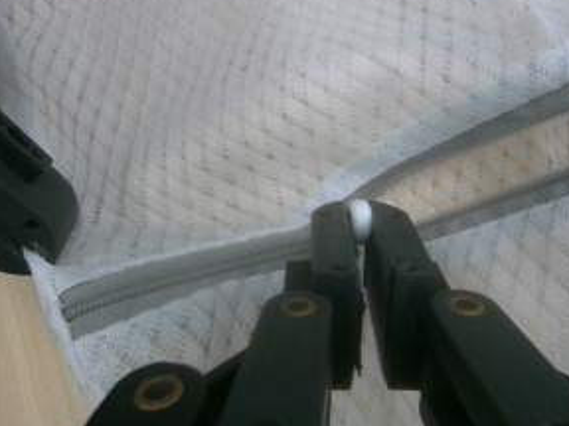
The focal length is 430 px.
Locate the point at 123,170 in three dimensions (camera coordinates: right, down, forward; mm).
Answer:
(-50, -13, 137)

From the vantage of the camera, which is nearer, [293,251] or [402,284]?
[402,284]

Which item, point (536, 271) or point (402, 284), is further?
point (536, 271)

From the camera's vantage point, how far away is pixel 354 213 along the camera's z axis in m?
0.092

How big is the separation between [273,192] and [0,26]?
112mm

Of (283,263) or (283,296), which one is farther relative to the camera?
(283,263)

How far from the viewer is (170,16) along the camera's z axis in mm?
144

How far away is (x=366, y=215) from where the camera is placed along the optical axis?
0.090m

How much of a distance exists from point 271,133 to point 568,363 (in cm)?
10.5

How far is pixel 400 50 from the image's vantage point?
12.9 cm

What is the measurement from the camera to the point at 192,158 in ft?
0.439

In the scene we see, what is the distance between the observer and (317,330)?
0.063 metres

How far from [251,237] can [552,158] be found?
90 millimetres

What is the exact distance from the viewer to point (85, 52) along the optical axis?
14.6 cm

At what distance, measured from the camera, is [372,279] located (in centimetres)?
8.3

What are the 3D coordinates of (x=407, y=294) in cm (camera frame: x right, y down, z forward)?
(2.0, 1.3, 7.0)

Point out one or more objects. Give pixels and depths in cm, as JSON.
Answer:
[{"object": "grey zipper", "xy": [544, 105], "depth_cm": 12.2}]

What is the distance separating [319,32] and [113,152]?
0.075 meters
